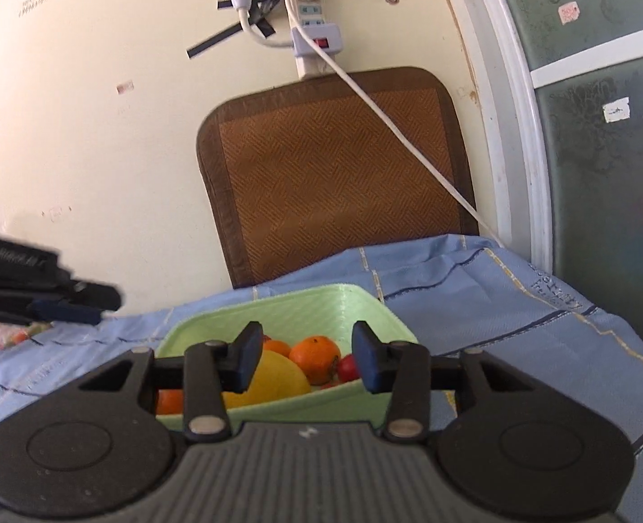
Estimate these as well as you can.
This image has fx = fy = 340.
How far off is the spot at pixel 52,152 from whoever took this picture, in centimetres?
43.6 centimetres or so.
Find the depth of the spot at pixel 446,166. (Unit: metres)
0.457 metres.
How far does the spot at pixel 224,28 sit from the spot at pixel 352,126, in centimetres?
25.7 centimetres or so.
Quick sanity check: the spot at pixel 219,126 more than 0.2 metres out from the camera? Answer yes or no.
Yes
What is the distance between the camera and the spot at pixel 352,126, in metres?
That's 0.432 metres.
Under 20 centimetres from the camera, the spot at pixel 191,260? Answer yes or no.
No
